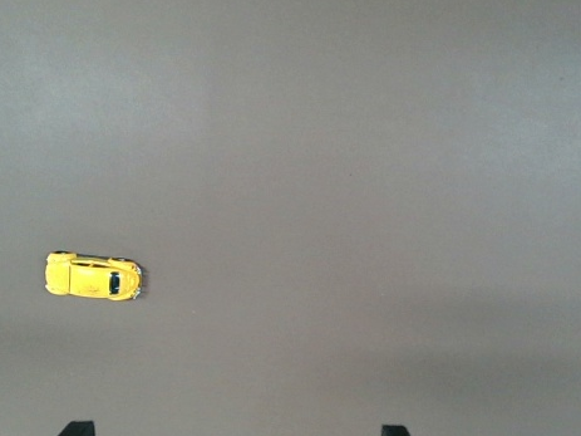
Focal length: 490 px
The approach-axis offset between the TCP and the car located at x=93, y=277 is 0.37 metres.
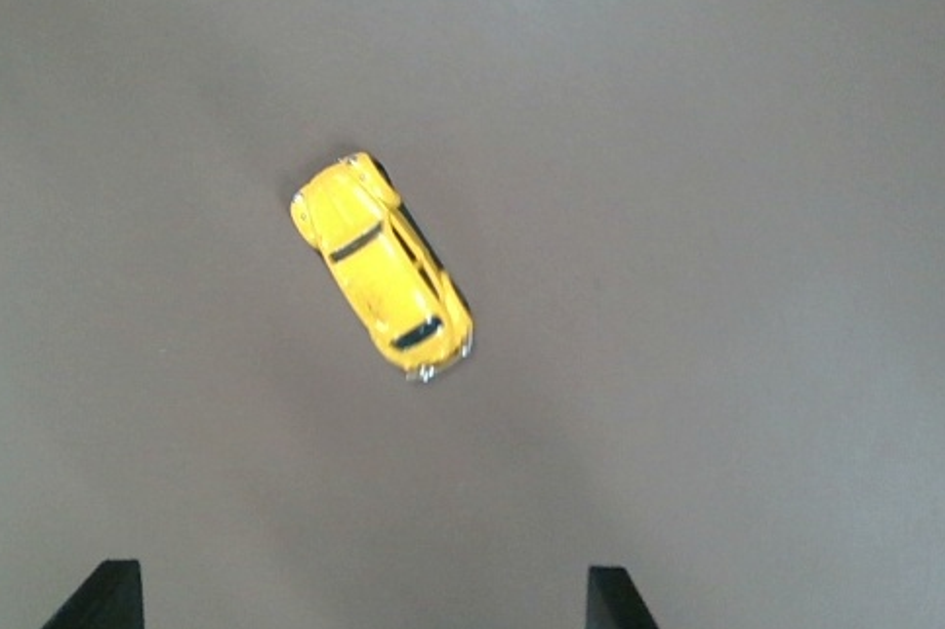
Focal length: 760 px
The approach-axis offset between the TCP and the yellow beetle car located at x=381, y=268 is 0.18 metres.
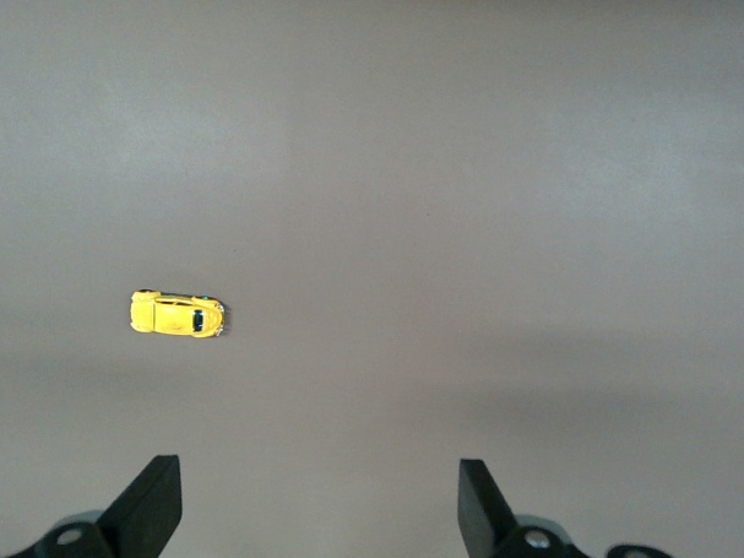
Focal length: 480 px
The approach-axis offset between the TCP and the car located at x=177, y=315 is 0.37 metres.
